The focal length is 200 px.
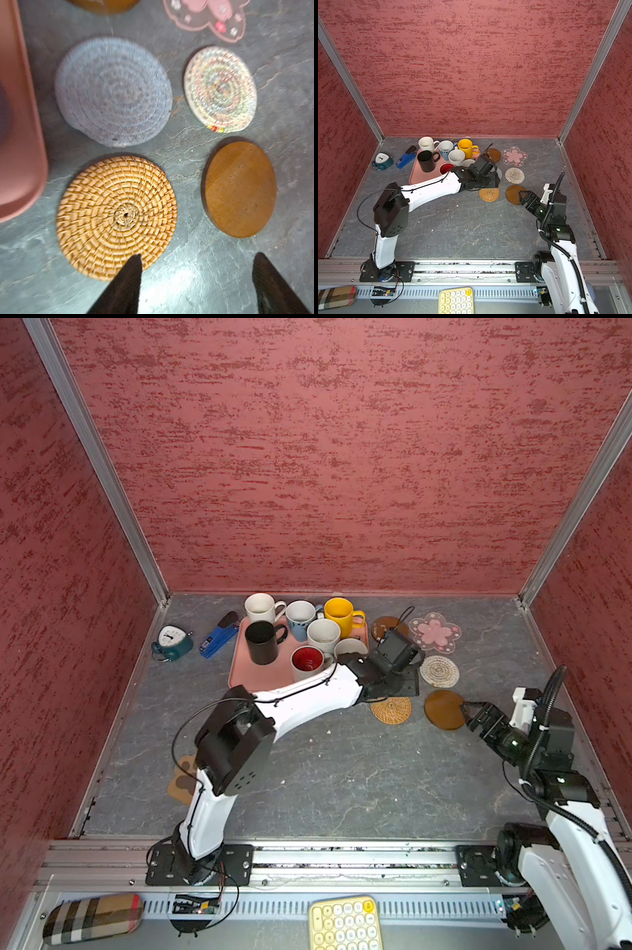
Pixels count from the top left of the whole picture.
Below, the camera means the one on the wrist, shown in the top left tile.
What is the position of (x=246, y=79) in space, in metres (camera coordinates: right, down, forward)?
(0.122, -0.099, 0.255)

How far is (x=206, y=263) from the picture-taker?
0.752ft

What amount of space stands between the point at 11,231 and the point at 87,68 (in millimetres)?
143

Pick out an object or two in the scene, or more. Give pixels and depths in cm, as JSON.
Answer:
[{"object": "tan woven rattan round coaster", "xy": [117, 217], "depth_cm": 20.6}]

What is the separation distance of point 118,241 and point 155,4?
0.800 ft

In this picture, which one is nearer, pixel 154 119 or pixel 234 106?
pixel 154 119

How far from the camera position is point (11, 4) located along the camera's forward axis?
19.4 cm

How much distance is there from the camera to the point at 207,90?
0.781ft

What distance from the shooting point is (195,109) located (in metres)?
0.232

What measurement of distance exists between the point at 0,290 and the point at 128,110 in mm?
168

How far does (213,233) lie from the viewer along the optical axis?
9.23 inches

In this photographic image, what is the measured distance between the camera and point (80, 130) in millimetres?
203

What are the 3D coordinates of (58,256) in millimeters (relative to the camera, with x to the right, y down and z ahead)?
(-81, 79, 198)

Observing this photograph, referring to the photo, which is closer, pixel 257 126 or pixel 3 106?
pixel 3 106

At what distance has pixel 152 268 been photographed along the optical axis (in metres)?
0.215

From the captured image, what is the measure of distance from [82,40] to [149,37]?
0.068 m

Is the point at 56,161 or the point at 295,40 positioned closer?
the point at 56,161

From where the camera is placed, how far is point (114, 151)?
21.4 cm
